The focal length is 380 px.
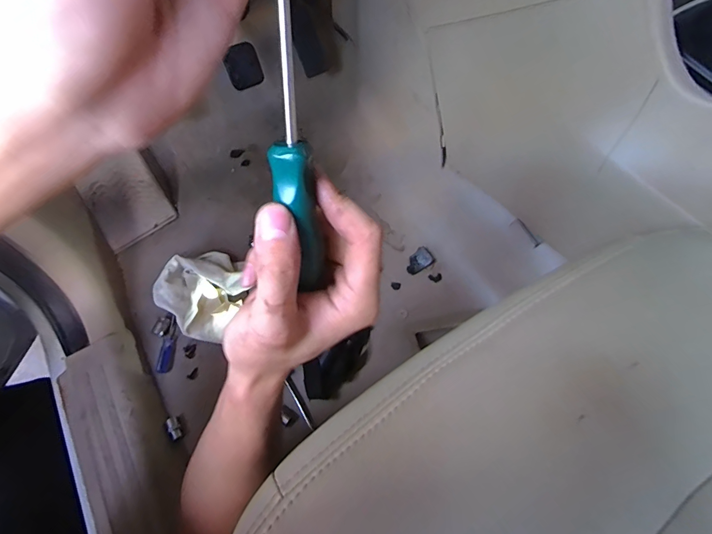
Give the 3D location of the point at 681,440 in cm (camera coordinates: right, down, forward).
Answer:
(18.6, 9.9, 21.7)

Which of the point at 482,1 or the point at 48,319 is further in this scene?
the point at 48,319

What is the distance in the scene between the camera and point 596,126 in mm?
406

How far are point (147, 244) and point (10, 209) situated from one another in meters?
0.520

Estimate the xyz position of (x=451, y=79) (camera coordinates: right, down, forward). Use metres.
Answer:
(0.130, -0.257, 0.520)

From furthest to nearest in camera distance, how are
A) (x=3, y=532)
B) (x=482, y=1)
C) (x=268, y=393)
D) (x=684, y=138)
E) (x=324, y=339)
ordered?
(x=3, y=532), (x=482, y=1), (x=684, y=138), (x=268, y=393), (x=324, y=339)

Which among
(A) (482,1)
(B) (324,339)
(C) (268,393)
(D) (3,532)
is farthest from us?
(D) (3,532)

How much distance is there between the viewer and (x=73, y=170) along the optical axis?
16.2cm

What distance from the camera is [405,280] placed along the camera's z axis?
0.625 metres

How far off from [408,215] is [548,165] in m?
0.243

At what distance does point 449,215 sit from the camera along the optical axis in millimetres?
625

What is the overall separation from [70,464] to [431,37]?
73.3cm

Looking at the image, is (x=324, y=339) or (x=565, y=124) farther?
(x=565, y=124)

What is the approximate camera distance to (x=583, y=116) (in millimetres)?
413

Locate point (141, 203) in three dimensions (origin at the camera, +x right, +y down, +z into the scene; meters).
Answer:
(-0.366, -0.109, 0.651)

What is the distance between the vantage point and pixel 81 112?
0.136 meters

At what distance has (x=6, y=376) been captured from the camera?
2.119 feet

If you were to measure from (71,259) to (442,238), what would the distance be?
1.795 ft

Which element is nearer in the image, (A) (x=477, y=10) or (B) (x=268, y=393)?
(B) (x=268, y=393)

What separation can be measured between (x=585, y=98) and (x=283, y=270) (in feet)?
1.298

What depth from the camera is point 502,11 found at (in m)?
0.402

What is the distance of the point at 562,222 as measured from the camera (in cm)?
49.4

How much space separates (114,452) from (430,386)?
1.462ft
